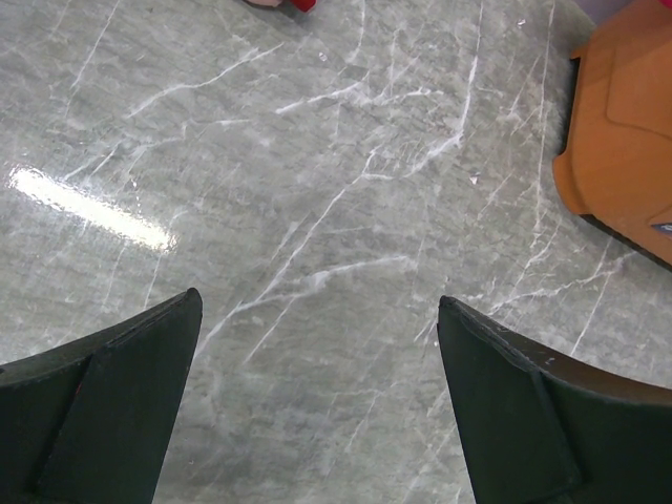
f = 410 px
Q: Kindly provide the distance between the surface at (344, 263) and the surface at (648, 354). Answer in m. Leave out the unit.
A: 0.415
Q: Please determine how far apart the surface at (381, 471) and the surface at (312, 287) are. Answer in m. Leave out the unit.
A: 0.155
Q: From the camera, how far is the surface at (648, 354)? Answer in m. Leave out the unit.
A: 0.484
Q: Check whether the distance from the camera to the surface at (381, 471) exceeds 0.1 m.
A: Yes
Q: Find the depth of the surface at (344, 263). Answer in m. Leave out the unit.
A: 0.322
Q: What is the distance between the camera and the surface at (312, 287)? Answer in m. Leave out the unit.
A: 0.309
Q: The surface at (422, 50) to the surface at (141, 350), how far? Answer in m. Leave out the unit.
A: 0.369
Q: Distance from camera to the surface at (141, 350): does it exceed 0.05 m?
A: Yes
